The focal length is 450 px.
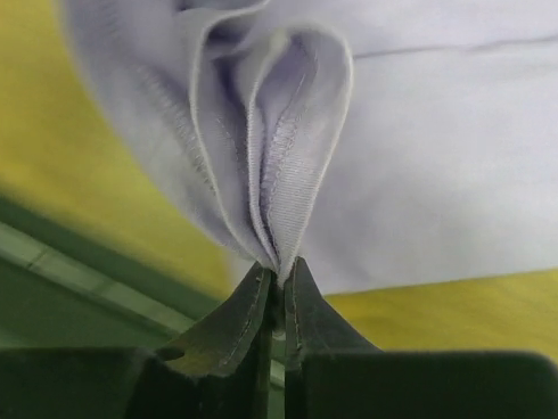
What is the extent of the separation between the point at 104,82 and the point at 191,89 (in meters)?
0.049

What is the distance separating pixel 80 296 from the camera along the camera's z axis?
22.5cm

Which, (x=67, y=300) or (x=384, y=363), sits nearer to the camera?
(x=384, y=363)

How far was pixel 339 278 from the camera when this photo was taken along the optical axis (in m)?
0.211

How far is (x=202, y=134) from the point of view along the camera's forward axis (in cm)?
16.0

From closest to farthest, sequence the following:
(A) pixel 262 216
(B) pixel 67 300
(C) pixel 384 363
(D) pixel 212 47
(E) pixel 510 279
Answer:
(C) pixel 384 363, (A) pixel 262 216, (D) pixel 212 47, (E) pixel 510 279, (B) pixel 67 300

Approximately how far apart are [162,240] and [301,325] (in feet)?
0.456

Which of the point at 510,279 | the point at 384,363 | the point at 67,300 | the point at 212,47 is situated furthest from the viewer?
the point at 67,300

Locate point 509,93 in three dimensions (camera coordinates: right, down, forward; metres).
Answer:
(0.098, -0.049, 0.188)

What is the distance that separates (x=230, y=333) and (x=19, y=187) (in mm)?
175

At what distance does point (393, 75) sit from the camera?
190 mm

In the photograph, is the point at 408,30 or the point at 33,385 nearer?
the point at 33,385

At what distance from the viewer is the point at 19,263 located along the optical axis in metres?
0.224

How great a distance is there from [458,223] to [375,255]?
40 mm

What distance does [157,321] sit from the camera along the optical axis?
22.5cm

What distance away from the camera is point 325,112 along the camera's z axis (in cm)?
16.8

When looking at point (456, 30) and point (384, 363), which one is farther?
point (456, 30)

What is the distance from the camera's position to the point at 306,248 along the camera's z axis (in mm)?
209

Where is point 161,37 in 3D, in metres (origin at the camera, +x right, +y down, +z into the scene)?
(-0.046, -0.067, 0.177)

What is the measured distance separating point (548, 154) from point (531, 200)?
2.2cm

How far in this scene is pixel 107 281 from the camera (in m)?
0.222

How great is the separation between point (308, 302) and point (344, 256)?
0.108 meters

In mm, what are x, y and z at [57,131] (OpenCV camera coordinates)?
(-101, -36, 208)
